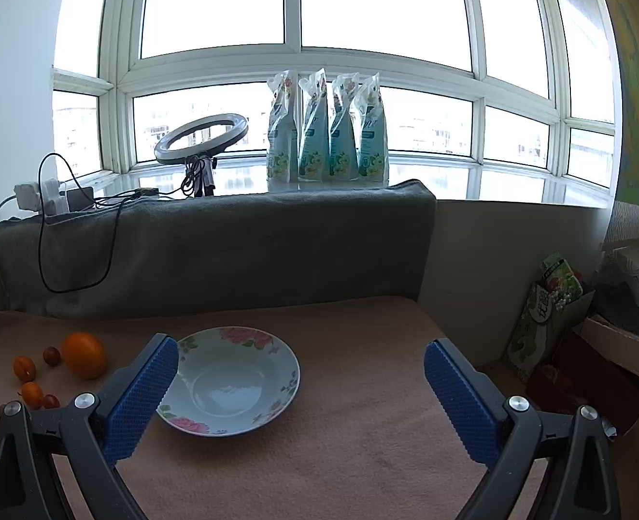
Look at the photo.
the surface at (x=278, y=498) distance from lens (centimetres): 20.0
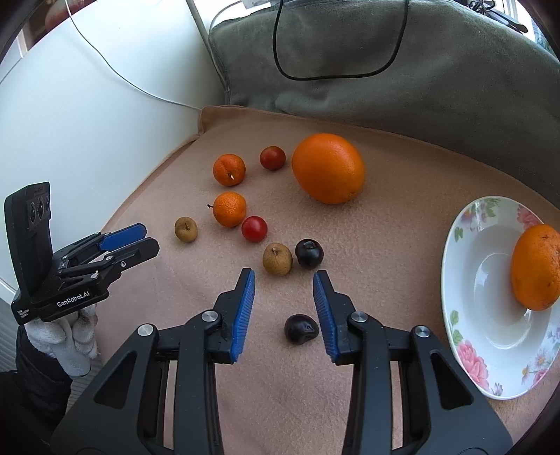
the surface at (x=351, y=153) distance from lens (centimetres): 17.5
